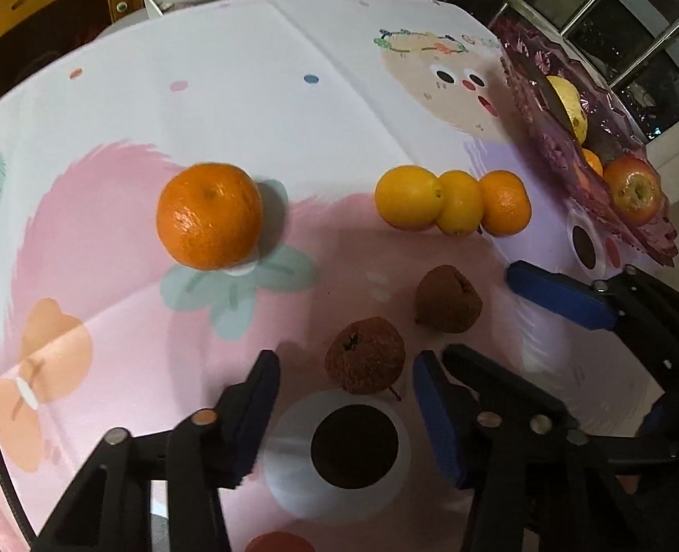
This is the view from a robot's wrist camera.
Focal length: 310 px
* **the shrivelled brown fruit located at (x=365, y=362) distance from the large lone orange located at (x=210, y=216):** 8.0 cm
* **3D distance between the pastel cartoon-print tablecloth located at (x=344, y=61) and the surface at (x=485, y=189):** 14.5 cm
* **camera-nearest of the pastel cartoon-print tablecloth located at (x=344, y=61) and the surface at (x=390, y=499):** the surface at (x=390, y=499)
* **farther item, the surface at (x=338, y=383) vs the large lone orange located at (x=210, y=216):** the surface at (x=338, y=383)
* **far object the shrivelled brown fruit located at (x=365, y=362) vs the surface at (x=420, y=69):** the surface at (x=420, y=69)
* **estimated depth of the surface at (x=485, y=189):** 15.8 cm
